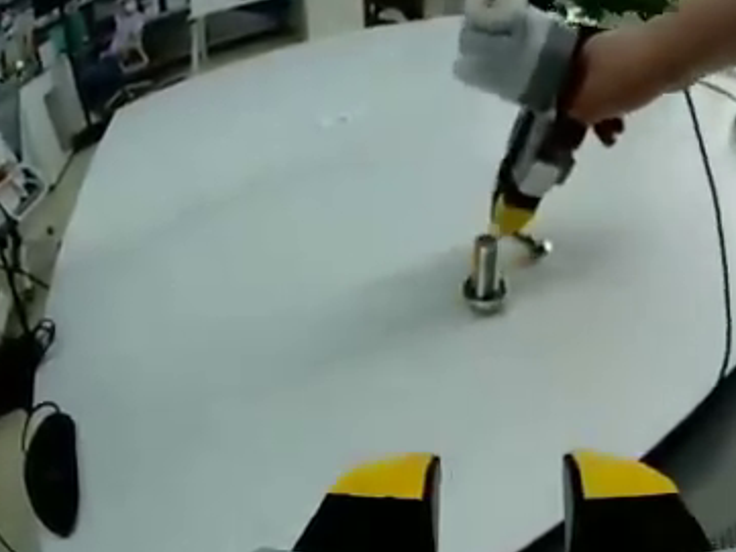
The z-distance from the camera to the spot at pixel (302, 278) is sixteen inches.
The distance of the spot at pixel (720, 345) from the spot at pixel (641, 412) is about four inches.
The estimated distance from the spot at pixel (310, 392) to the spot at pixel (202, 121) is twenty-five inches.
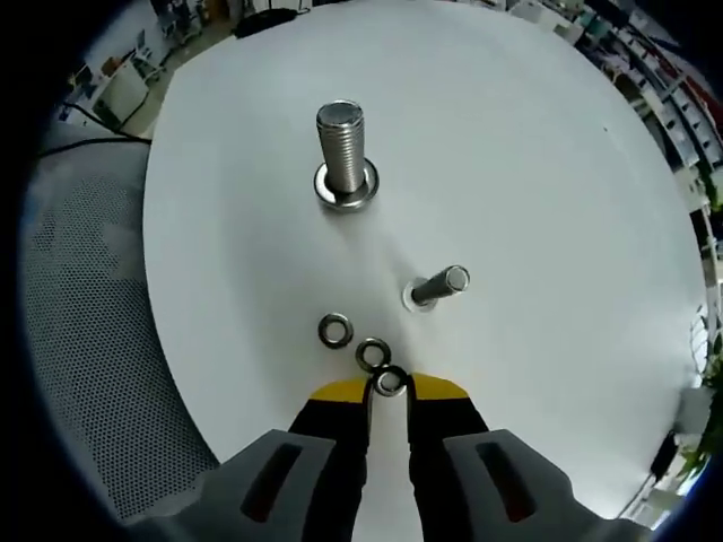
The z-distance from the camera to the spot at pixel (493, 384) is five inches.
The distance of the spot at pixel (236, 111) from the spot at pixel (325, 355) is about nine inches.
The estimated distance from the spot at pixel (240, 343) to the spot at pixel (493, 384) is six inches.
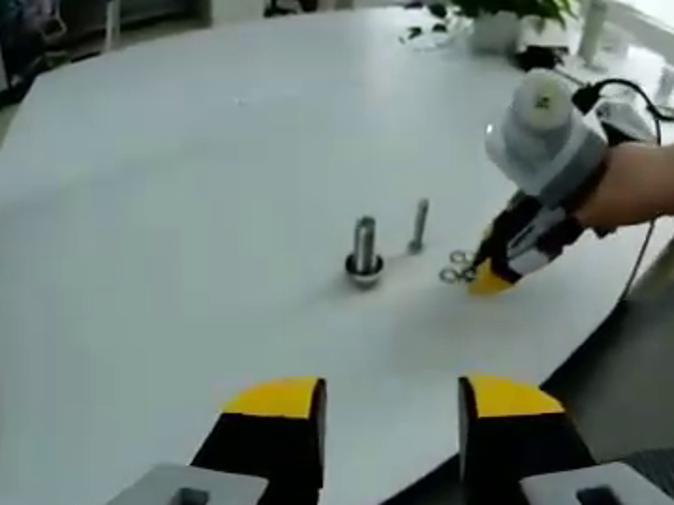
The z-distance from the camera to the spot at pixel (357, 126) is twenty-two inches.
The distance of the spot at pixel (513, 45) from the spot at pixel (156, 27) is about one hundred seventy-three inches.
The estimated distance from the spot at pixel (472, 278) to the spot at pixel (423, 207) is three inches.
